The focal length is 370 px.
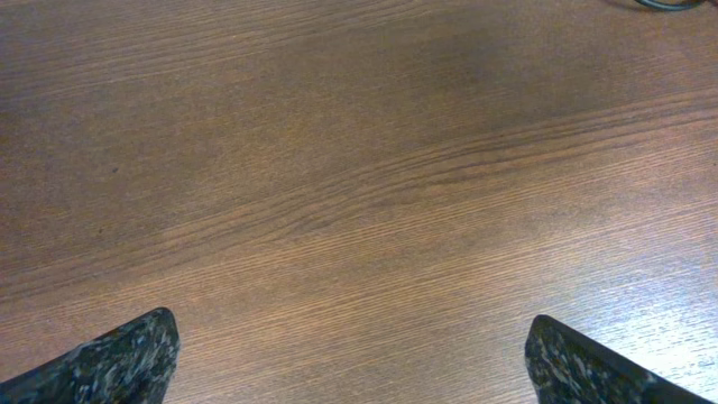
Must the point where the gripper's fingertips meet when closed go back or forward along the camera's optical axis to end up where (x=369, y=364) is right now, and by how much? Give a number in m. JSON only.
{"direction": "forward", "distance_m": 0.180}

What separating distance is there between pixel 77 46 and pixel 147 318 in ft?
1.186

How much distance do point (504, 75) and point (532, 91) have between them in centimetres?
2.8

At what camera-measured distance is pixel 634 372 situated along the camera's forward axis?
2.58 inches

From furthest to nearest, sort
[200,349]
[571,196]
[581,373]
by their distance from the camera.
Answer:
[571,196], [200,349], [581,373]

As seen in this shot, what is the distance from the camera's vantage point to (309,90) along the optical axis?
321 millimetres

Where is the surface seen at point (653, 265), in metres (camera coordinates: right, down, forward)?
(0.240, 0.051, 0.294)

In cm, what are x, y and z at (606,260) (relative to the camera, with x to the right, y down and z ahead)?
(20.1, 4.7, 29.4)

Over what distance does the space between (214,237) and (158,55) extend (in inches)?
6.95

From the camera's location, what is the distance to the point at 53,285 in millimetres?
284

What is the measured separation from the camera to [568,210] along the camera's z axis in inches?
11.90

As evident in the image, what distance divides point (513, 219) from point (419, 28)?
19.2 centimetres

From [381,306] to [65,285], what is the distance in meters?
0.249

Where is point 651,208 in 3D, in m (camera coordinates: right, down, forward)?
(0.245, 0.005, 0.304)

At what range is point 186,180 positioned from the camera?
0.993ft

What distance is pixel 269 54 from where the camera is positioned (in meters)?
0.328

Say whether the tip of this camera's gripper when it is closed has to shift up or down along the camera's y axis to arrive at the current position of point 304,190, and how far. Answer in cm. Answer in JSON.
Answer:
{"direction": "up", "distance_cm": 4.4}

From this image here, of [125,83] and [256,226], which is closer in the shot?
[256,226]

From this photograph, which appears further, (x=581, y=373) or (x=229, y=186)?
(x=229, y=186)

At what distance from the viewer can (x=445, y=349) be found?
0.914ft

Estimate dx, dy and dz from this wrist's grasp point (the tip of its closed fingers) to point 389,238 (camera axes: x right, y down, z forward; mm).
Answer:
(25, -5, 200)

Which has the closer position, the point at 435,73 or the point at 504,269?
the point at 504,269

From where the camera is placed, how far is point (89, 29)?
33.0cm

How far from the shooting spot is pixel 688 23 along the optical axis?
1.116ft

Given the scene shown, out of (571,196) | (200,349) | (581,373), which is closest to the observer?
(581,373)

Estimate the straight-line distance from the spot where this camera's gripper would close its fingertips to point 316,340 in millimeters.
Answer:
199

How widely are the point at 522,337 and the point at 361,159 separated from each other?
0.190 m
